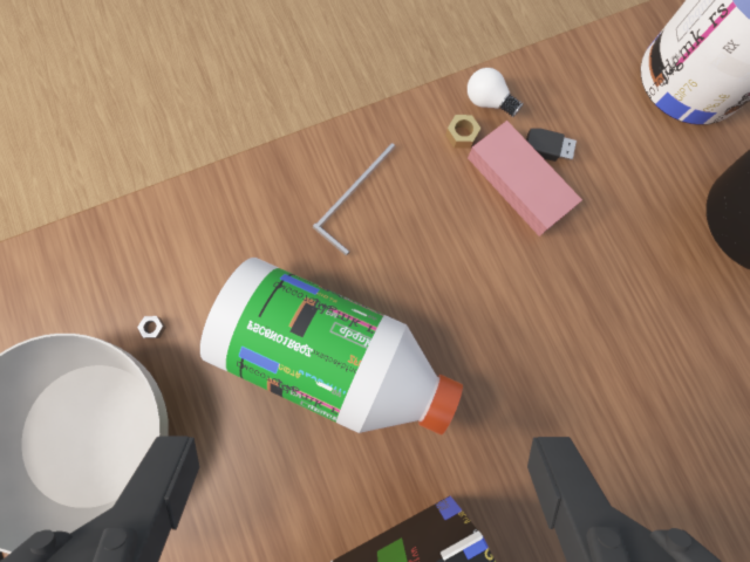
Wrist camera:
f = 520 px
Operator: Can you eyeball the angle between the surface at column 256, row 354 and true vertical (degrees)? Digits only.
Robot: 59
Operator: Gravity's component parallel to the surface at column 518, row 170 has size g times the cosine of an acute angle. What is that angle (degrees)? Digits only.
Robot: 90
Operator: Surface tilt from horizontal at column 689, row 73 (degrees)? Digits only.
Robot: 90
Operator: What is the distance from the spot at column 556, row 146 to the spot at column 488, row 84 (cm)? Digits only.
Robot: 6.1
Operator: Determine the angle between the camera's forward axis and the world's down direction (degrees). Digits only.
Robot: 12
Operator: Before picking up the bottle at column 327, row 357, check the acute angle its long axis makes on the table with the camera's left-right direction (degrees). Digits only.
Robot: 24
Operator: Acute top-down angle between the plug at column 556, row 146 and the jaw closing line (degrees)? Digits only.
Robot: 15
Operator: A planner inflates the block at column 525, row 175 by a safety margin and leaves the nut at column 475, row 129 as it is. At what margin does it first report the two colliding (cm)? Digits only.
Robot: 0.4
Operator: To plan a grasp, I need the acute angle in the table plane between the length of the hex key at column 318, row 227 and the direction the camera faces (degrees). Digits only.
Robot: 38
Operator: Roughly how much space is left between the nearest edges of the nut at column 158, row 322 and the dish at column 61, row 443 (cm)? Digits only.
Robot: 1.6
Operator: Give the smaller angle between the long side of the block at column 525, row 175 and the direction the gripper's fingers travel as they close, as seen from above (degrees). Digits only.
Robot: 51
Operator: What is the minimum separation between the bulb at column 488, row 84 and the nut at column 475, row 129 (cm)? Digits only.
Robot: 0.9
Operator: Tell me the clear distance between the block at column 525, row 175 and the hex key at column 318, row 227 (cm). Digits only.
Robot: 4.9
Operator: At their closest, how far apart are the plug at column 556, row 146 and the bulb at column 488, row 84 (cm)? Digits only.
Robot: 1.3
